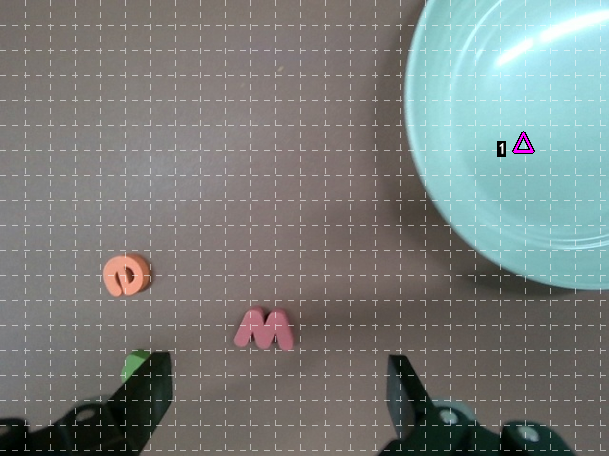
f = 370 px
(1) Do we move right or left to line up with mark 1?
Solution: Looks like right.
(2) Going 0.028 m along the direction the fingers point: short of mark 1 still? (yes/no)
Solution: yes
